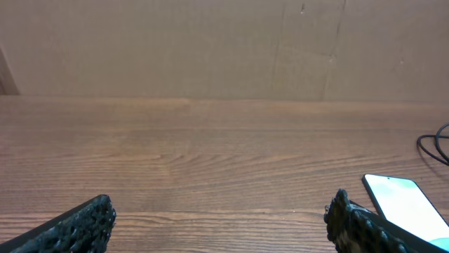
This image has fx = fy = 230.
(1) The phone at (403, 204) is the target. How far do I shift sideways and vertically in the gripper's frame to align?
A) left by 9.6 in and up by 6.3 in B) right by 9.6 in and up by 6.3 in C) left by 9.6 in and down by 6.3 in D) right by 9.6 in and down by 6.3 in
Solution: D) right by 9.6 in and down by 6.3 in
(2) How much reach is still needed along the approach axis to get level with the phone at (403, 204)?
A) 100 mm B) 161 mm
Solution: B) 161 mm
